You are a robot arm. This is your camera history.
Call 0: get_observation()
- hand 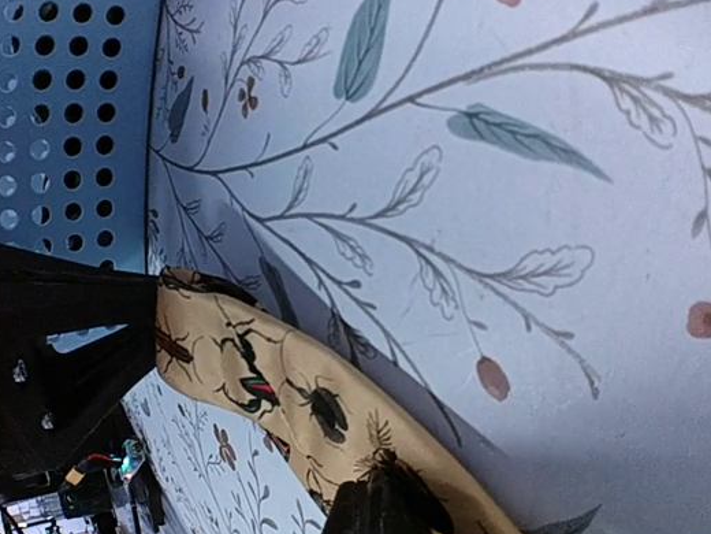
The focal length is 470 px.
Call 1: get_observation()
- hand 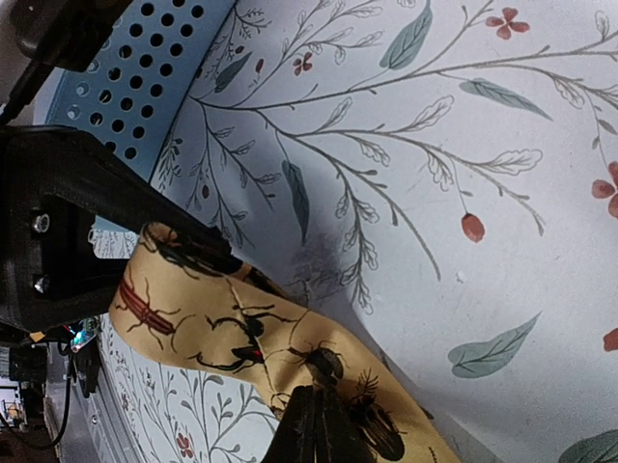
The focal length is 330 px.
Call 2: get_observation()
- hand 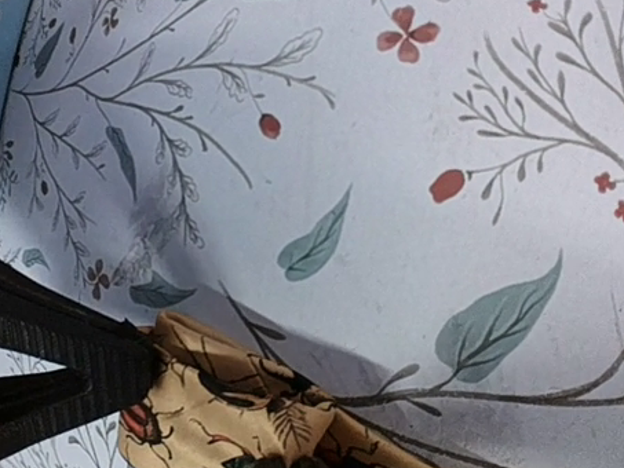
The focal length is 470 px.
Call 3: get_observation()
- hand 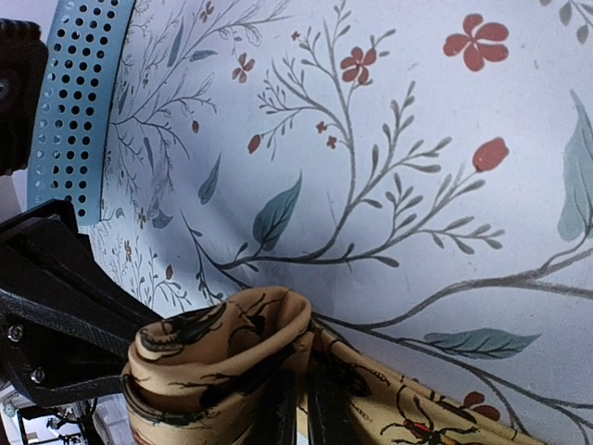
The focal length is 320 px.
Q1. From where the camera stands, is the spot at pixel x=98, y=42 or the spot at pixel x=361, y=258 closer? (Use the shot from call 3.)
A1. spot at pixel x=361, y=258

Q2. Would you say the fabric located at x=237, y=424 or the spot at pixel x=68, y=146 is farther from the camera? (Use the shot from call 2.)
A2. spot at pixel x=68, y=146

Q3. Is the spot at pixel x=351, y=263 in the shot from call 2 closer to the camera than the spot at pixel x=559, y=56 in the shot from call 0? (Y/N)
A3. N

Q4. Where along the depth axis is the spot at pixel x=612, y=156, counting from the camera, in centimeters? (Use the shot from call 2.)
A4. 7.6

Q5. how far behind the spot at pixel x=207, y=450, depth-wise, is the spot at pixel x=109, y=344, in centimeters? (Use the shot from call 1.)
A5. 9.7

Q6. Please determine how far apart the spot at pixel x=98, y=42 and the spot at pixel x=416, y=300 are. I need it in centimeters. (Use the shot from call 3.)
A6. 34.3

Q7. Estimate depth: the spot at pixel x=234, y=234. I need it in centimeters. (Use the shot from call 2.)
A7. 12.4

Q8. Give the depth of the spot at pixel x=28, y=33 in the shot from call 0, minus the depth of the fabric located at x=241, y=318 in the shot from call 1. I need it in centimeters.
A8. 5.8

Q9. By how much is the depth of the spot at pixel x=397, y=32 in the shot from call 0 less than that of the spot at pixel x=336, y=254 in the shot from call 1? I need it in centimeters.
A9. 2.5

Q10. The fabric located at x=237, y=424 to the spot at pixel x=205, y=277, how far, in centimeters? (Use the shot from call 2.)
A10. 4.8

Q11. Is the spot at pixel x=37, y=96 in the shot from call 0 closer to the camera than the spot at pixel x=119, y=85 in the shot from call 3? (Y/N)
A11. Y

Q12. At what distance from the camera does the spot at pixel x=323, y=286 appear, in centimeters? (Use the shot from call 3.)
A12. 9.7

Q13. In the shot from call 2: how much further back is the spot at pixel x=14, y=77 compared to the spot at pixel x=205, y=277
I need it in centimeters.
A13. 8.9

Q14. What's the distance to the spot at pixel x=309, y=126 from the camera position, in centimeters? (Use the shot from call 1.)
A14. 12.5

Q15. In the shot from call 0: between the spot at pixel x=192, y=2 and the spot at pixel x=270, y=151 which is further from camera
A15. spot at pixel x=192, y=2

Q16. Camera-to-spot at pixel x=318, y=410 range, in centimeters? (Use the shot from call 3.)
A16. 6.9

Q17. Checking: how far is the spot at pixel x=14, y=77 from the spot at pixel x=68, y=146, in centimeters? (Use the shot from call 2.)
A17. 9.3

